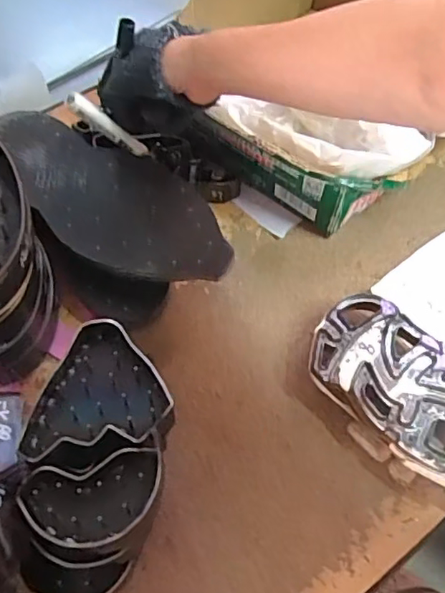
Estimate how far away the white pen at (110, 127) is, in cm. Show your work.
Edge pixels: (68, 95), (144, 156)
Physical size parallel to the image plane ≈ 8.8 cm
Apparent size = √((144 − 68)² + (156 − 95)²) = 97 px
Focal length ≈ 570 px
Distance = focal length × physical size ÷ apparent size = 570 × 8.8 ÷ 97 = 51.7 cm
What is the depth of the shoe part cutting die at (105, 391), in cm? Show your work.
Edge pixels: (27, 423), (173, 423)
Physical size parallel to the image plane ≈ 11.0 cm
Apparent size = 173 − 27 = 146 px
Distance = focal length × physical size ÷ apparent size = 570 × 11.0 ÷ 146 = 42.9 cm
